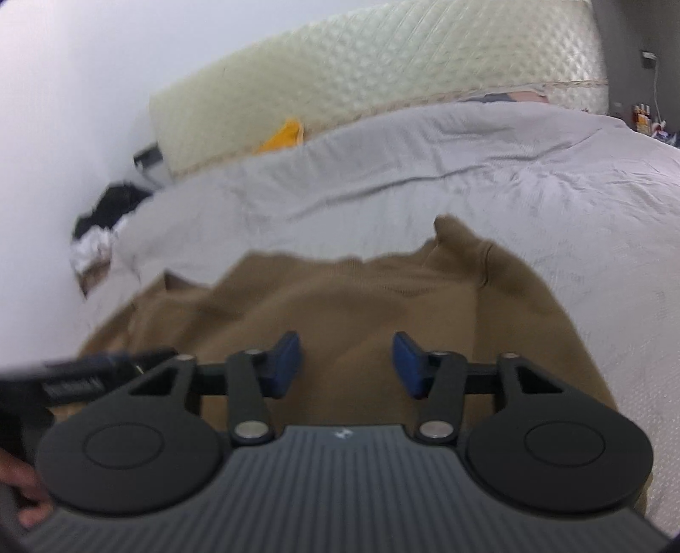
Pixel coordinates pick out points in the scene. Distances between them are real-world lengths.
the point at (196, 496) distance from the point at (117, 335):
0.391 m
the point at (568, 270) distance from the point at (228, 38):
1.310 m
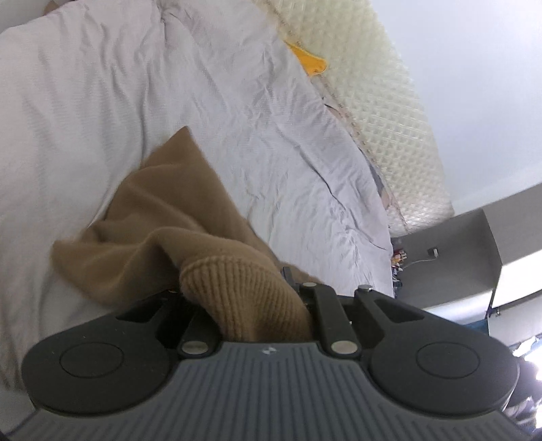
the point at (387, 189) distance from the point at (365, 101):
0.559 m
the point at (110, 94) distance from the point at (442, 212):
1.813 m
